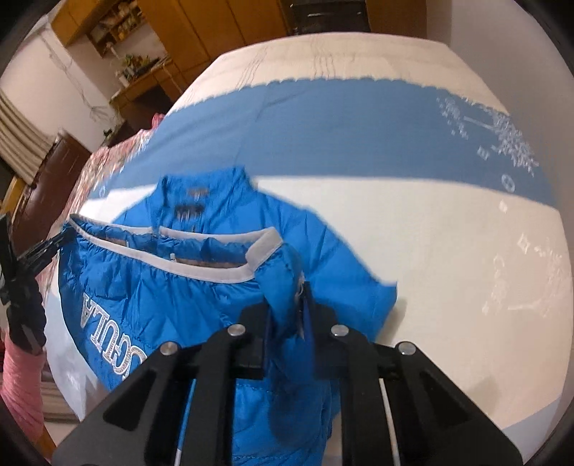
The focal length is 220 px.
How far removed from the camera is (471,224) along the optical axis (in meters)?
0.206

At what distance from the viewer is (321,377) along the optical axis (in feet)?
0.201

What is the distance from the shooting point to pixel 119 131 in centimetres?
173.5

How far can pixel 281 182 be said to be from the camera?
11.71 inches

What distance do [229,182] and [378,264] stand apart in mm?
221

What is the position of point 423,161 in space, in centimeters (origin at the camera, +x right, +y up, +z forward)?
(19.4, 10.6, 25.7)

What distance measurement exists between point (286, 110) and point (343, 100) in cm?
11.1

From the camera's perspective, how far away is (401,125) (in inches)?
11.49

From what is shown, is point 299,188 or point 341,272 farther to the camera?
point 299,188

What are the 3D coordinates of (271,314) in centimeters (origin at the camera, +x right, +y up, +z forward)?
(-0.7, -3.4, 9.1)

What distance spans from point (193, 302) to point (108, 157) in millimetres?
2057

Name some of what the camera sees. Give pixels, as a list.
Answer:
- pink sleeve (22, 380)
- broad blue band (323, 136)

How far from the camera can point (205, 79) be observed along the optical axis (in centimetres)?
58.1

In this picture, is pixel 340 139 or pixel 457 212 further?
pixel 340 139

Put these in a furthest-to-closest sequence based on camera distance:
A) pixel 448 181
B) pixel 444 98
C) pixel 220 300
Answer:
pixel 444 98 → pixel 448 181 → pixel 220 300

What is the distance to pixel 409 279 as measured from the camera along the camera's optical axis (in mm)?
208

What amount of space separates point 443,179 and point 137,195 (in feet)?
1.826

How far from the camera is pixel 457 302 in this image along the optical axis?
0.181m
